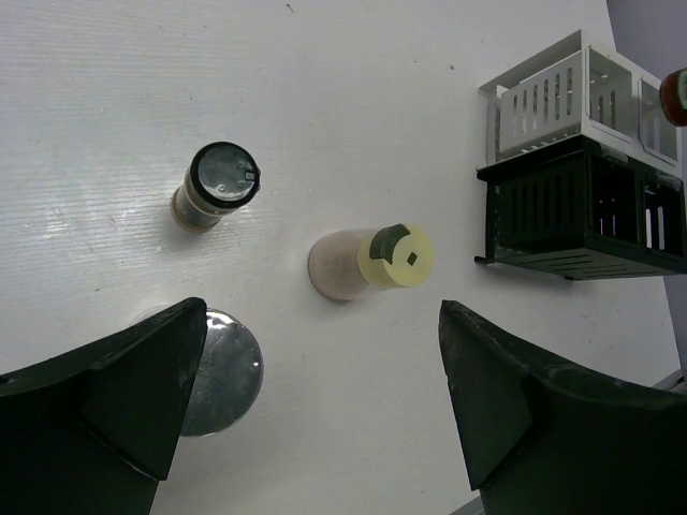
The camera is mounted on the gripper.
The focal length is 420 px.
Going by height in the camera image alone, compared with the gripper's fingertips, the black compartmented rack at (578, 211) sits higher.
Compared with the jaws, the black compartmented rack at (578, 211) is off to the right.
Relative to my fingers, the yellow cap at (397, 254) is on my right.
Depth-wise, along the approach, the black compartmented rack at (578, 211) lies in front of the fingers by 8 in.
